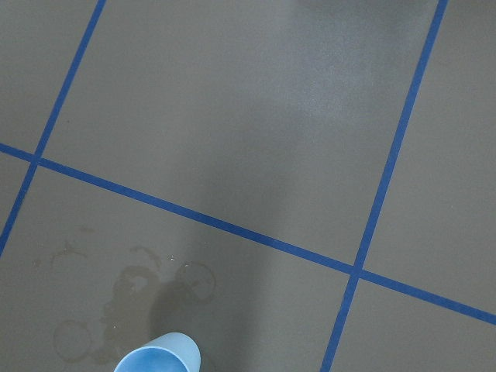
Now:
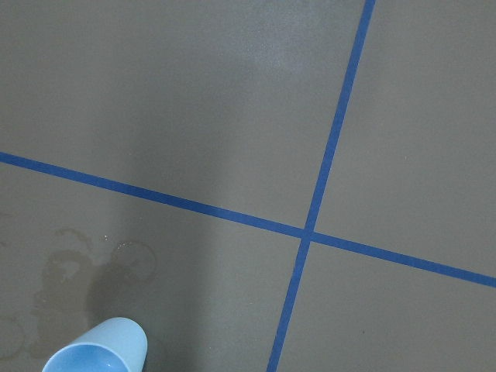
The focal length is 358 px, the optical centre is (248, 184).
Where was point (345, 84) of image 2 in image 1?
[396, 137]
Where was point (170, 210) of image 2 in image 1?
[231, 238]
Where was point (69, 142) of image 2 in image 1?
[151, 172]
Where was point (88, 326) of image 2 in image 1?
[149, 338]
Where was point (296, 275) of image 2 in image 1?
[343, 309]
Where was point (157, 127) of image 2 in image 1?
[227, 164]
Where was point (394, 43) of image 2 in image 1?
[442, 103]
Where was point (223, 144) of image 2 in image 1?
[283, 183]
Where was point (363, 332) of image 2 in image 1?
out of view
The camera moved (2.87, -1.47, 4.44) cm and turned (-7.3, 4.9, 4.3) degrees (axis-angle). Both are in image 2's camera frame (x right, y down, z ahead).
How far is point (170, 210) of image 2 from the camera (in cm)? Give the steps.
Same point in image 1: (231, 238)
Lens distortion: small
With the camera's turn undone = (231, 238) rotated by (7.3, -4.9, -4.3) degrees = (203, 194)
Parallax in x = 203 - 170 = 33 px
Pixels from centre = 203 - 248 = -45 px
Depth = (focal length · move right - pixels from centre · move ahead) / parallax = (358 · 2.87 - (-45) · 4.44) / 33 = (1027.46 - (-199.8)) / 33 = 1227.26 / 33 = 37.2 cm
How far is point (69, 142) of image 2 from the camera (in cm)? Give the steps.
Same point in image 1: (151, 172)
Lens distortion: small
With the camera's turn undone = (151, 172) rotated by (7.3, -4.9, -4.3) degrees = (114, 134)
Parallax in x = 114 - 69 = 45 px
Pixels from centre = 114 - 248 = -134 px
Depth = (focal length · move right - pixels from centre · move ahead) / parallax = (358 · 2.87 - (-134) · 4.44) / 45 = (1027.46 - (-594.96)) / 45 = 1622.42 / 45 = 36.1 cm
